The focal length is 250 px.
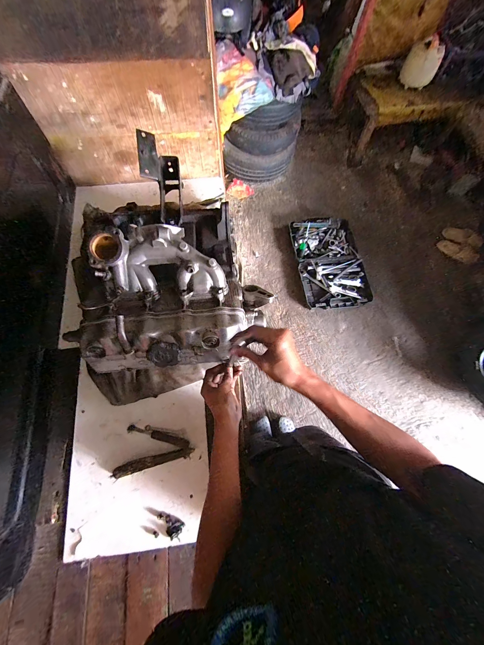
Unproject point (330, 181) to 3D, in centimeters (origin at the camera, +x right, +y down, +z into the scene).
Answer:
(62.1, -98.7, 172.8)

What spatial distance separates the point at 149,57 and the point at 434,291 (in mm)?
1636

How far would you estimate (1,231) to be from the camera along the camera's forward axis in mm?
583

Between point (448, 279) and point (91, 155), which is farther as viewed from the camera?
point (448, 279)

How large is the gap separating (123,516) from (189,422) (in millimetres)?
261

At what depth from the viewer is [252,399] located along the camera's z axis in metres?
1.342

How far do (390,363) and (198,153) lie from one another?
139.6 centimetres

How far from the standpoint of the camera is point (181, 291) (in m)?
0.499

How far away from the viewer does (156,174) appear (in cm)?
61.0

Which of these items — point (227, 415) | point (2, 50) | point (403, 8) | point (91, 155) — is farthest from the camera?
point (403, 8)

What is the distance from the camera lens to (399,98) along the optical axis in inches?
63.68

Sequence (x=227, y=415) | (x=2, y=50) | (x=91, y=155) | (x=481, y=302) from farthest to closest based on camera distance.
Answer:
(x=481, y=302), (x=91, y=155), (x=2, y=50), (x=227, y=415)

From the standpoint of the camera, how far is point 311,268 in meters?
1.511

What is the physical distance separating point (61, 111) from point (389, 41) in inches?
78.83

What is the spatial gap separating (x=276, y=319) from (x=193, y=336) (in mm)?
1036

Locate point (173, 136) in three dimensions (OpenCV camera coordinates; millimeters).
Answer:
(-224, -610, 811)

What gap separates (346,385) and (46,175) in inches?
60.04

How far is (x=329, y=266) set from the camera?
60.35 inches

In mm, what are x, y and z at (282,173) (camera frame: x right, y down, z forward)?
(284, -1050, 1746)

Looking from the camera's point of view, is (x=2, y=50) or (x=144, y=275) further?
(x=2, y=50)

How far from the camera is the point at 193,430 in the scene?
686 millimetres

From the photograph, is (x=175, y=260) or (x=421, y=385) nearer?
(x=175, y=260)

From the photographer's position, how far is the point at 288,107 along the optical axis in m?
1.412
